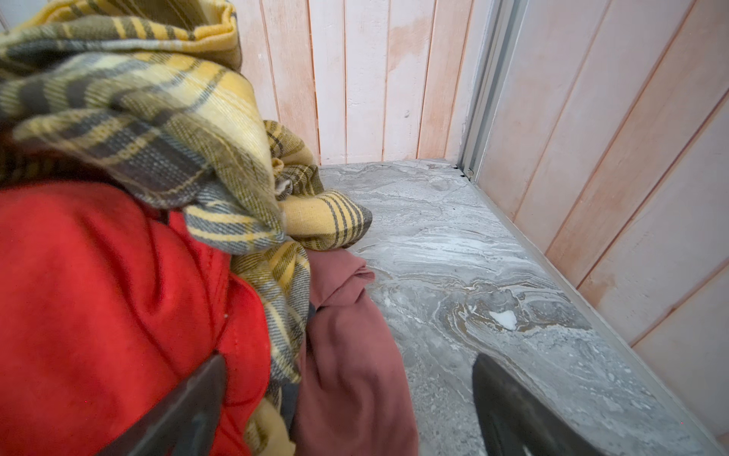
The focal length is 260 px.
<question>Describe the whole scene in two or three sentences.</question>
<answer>A heap of crumpled fabric fills the left side, with bright red, yellow and dark plaid, and dusky pink pieces. It rests on a grey, marble-patterned surface bordered by pale pinkish wooden panels. Two dark, blurry gripper fingers reach in from the bottom edge.</answer>
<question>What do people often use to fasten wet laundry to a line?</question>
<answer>Clothes pegs</answer>
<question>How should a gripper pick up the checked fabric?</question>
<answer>Pinch a raised fold and lift slowly so that it doesn't drag the other fabrics along.</answer>
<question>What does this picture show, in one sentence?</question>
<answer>A gripper's view of a pile of soft fabrics on a grey marbled surface in a corner between wood-panelled walls.</answer>
<question>What's the depth to the dull pink cloth @ (x=347, y=355)? Use centimetres. No need to be exact.</question>
<answer>18 cm</answer>
